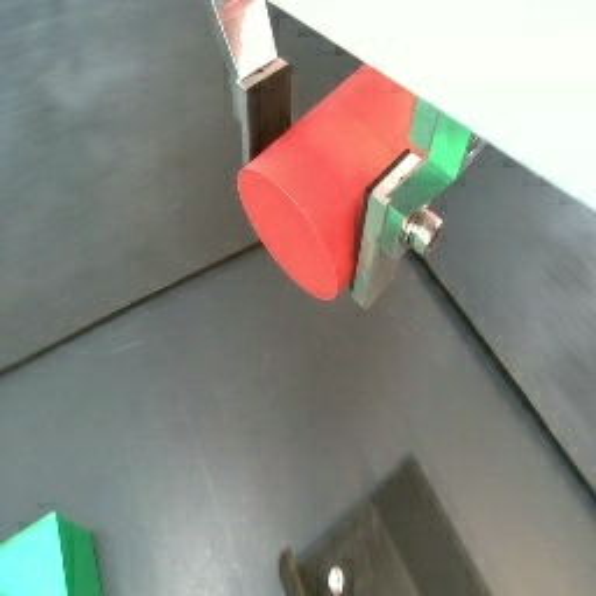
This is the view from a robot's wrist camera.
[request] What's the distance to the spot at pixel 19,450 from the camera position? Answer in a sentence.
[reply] Relative to the camera, the spot at pixel 19,450 sits at a depth of 280 mm.
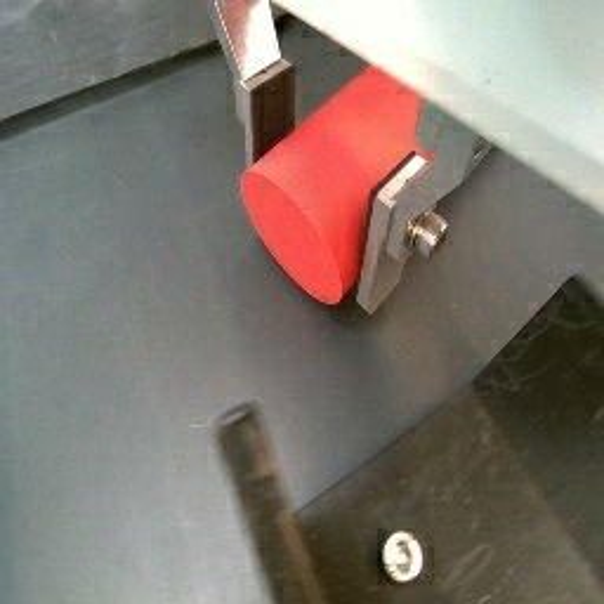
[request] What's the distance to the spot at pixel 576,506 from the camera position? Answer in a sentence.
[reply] Relative to the camera, the spot at pixel 576,506 sits at a depth of 103 mm.
